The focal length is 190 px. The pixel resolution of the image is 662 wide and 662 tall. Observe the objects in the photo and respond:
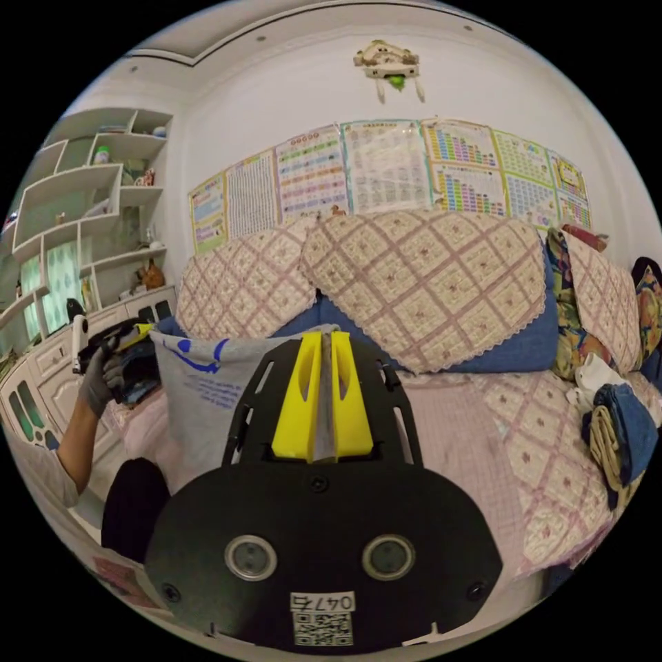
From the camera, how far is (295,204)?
4.609 ft

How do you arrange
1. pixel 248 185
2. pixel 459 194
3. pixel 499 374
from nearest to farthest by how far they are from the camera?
pixel 499 374
pixel 459 194
pixel 248 185

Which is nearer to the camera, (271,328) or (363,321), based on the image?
(363,321)

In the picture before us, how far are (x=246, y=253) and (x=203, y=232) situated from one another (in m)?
1.267

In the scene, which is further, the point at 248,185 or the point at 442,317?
the point at 248,185

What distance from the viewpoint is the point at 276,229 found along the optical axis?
1.095 metres

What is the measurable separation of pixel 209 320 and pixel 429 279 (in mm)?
1396

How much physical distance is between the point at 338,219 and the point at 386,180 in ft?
2.047

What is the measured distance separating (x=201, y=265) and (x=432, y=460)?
6.183ft

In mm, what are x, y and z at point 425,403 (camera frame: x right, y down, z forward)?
(396, 294, 728)

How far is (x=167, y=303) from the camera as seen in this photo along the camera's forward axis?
176.3 cm

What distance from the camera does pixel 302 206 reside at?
139.7cm

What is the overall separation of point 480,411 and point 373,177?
1622 millimetres

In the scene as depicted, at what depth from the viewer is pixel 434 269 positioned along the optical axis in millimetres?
801

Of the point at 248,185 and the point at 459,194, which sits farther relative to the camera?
the point at 248,185

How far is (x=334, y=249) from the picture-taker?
98.7 centimetres

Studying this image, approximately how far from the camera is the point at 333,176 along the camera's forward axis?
123.4cm

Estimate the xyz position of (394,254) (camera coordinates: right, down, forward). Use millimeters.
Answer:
(303, -385, 858)

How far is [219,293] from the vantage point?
3.924ft

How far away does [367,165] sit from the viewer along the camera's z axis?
1131 millimetres

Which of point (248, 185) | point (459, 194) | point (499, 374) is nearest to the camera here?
point (499, 374)

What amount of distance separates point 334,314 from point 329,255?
326 millimetres

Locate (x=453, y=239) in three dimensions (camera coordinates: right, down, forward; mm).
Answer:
(589, -456, 763)
